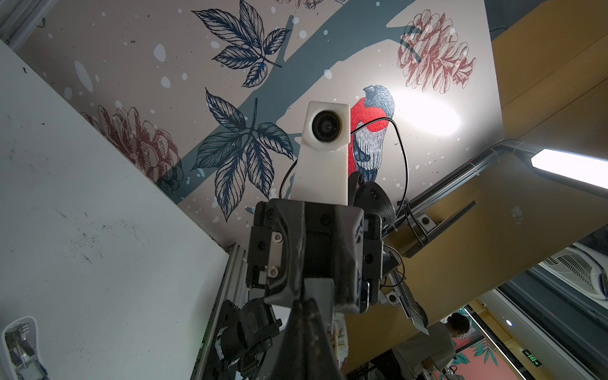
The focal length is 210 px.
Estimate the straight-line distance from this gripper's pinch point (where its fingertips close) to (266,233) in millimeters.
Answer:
81

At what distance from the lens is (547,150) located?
559 mm

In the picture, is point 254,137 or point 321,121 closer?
point 321,121

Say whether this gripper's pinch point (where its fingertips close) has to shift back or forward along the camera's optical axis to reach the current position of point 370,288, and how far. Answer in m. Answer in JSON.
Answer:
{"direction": "forward", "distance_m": 0.064}

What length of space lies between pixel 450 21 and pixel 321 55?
328mm

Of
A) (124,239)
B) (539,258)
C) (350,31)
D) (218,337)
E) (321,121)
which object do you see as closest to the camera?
(321,121)

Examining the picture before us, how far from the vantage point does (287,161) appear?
2.104ft

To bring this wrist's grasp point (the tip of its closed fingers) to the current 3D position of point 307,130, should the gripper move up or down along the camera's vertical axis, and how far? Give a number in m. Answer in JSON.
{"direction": "up", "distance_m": 0.088}

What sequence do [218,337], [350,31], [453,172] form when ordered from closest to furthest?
[218,337]
[350,31]
[453,172]

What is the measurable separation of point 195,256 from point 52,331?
0.284m

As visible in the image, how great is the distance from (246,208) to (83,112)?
48.6cm

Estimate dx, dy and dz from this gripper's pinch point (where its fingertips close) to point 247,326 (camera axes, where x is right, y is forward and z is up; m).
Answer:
(-0.108, 0.327, -0.209)

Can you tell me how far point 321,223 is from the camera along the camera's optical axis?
0.154 metres

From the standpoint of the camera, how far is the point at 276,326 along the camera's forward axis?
0.411 metres

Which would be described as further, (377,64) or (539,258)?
(539,258)

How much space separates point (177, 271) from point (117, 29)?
54.6cm

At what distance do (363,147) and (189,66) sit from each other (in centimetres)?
50.5

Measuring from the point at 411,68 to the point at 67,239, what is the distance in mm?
799

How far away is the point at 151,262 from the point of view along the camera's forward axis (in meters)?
0.451

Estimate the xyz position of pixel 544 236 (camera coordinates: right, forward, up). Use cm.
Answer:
(104.9, 92.7, -20.9)

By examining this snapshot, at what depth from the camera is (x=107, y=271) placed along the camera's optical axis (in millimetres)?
371

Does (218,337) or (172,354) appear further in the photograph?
(218,337)

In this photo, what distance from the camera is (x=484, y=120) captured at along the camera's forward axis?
664 mm

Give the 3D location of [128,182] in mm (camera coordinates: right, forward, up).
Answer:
(-418, 513, 6)

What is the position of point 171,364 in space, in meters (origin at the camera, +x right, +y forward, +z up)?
(-0.229, 0.374, -0.293)

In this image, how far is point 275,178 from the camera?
26.00 inches

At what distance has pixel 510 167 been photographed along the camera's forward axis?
82.2cm
